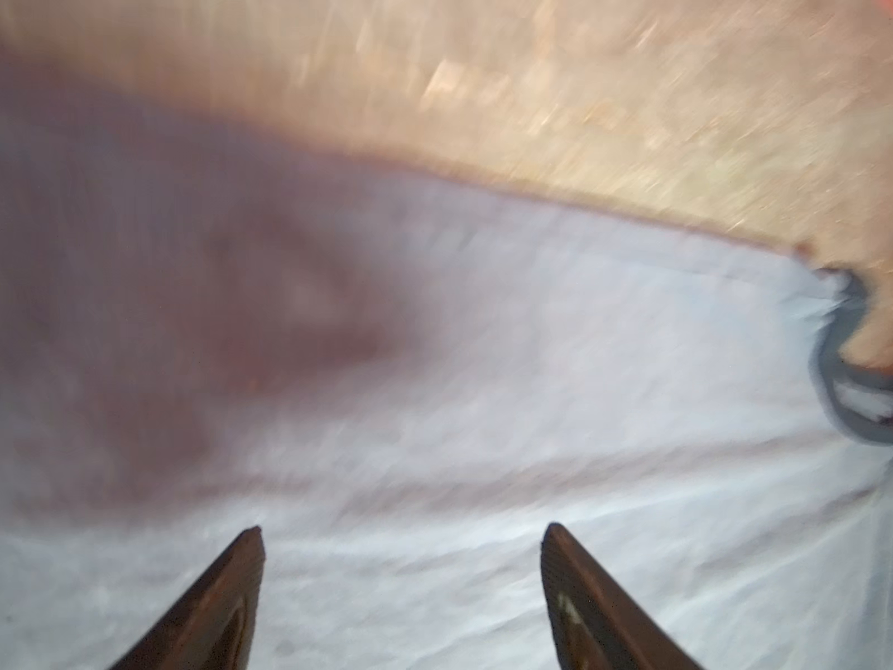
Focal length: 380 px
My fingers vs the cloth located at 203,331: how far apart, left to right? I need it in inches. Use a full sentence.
The side offset from the fingertips to the cloth located at 203,331 works out to 2.4 inches left.
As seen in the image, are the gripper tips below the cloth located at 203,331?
Yes.
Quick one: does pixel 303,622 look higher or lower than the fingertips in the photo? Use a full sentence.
In the photo, pixel 303,622 appears lower than the fingertips.
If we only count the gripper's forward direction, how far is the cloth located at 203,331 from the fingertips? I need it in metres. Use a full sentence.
Only counting the approach direction, the cloth located at 203,331 is forward of the fingertip plane by 0.045 metres.
